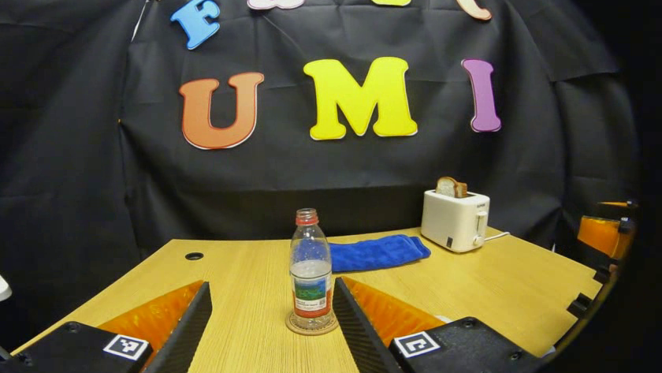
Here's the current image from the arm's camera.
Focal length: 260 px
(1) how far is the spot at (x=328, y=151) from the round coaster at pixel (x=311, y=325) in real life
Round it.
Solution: ~54 cm
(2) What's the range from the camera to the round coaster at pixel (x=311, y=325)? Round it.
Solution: ~32 cm
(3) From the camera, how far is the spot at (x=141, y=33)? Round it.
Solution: ~61 cm
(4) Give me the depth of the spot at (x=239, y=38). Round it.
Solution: ~70 cm
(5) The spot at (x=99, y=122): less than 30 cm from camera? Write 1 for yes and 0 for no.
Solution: 0
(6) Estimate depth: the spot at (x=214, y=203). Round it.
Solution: ~71 cm
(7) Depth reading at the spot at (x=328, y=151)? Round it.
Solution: ~73 cm
